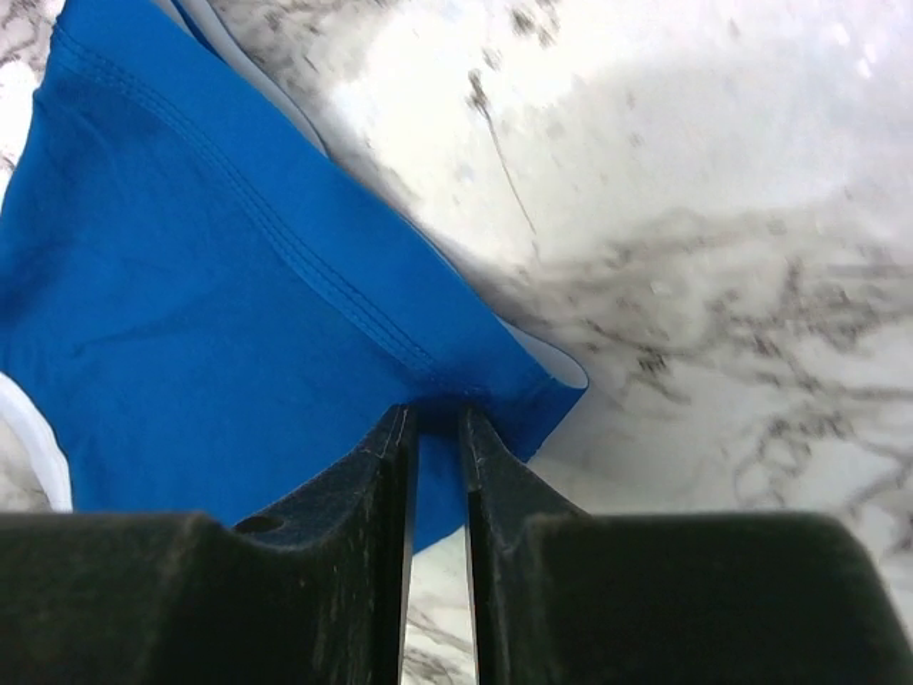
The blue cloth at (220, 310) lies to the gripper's left.
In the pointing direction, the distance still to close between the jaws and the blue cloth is 3.9 centimetres.
